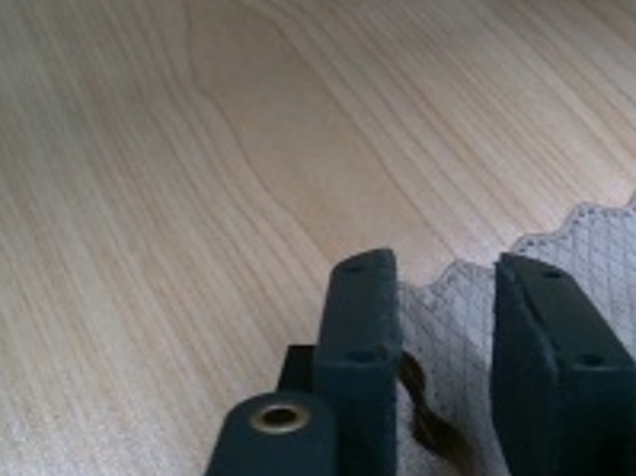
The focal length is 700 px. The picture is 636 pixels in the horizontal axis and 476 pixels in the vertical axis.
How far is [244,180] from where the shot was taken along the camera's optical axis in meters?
0.133

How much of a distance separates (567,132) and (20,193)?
10.5 cm

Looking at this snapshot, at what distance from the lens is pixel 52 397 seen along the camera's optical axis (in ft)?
0.363

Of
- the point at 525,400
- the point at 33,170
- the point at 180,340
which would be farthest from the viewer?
the point at 33,170

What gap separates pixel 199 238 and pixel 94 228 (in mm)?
19

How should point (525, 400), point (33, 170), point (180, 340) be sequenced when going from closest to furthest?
point (525, 400) < point (180, 340) < point (33, 170)

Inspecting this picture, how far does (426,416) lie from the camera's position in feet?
0.347

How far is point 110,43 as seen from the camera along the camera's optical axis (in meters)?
0.155

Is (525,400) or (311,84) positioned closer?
(525,400)

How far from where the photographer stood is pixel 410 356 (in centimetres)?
11.0

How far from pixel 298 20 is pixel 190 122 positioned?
3.6cm

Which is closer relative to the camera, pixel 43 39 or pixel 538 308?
pixel 538 308

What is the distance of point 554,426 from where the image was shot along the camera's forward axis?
6.9cm

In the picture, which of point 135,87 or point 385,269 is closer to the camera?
point 385,269

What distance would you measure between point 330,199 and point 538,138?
44 millimetres

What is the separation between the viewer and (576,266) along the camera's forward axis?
4.71 inches

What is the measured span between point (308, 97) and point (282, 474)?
3.82 inches

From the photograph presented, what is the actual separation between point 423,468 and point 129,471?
0.044 meters

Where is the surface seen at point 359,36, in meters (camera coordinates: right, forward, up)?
(0.010, 0.154, 0.043)

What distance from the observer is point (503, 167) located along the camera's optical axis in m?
0.133

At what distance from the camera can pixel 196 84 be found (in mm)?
147

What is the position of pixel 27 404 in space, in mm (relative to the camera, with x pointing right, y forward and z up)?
(-44, 110, -26)

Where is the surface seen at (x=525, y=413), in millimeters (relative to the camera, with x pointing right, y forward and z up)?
(24, 77, -20)
